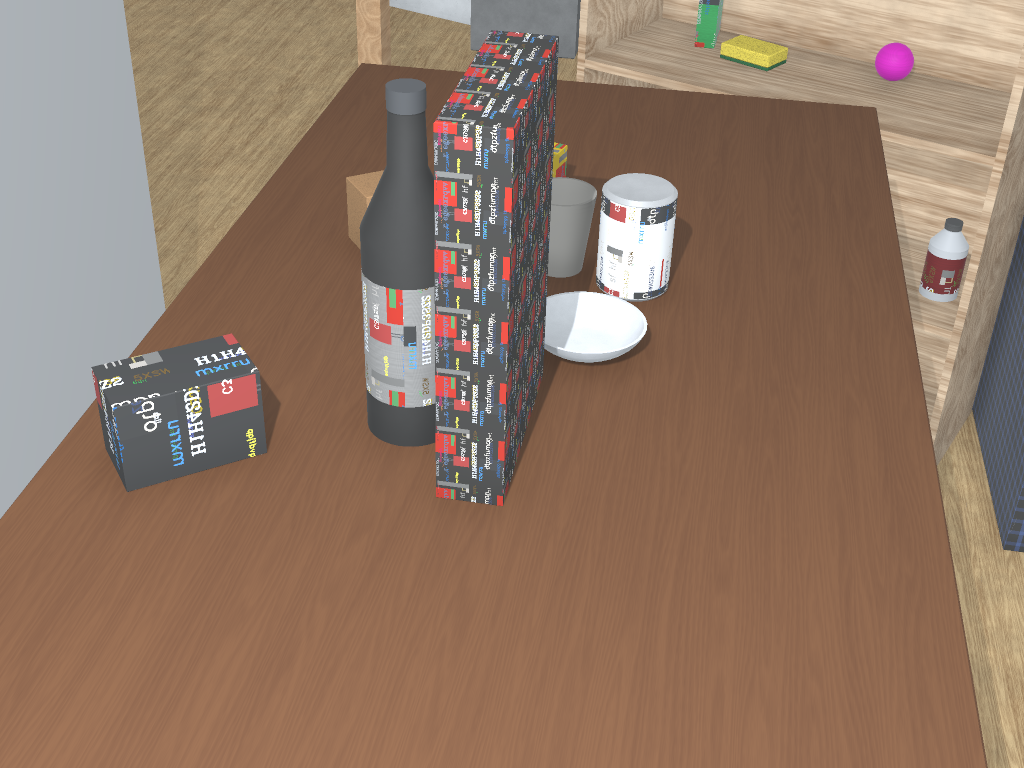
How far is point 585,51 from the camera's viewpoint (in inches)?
93.77

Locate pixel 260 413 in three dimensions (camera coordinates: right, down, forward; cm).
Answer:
(-20.4, 2.4, 105.8)

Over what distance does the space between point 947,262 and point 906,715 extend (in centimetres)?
156.3

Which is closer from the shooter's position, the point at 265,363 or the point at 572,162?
the point at 265,363

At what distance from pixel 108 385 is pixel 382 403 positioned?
0.712 ft

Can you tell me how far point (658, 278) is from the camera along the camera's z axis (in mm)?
1301

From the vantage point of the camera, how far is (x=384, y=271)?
1008mm

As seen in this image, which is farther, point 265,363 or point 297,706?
point 265,363

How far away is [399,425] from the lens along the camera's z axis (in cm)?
108.4

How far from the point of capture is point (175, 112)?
383.8 cm

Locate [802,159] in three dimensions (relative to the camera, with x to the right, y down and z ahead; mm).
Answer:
(361, -279, 1622)

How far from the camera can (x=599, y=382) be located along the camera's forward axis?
3.890ft

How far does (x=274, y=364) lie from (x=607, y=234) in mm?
349

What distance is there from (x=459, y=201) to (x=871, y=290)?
607 mm

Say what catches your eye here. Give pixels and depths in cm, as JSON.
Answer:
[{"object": "box", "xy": [180, 410], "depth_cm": 101.9}, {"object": "bottle", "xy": [401, 278], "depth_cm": 100.7}]

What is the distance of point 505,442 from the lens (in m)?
1.00

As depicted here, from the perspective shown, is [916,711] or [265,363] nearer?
[916,711]

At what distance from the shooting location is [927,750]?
0.83 metres
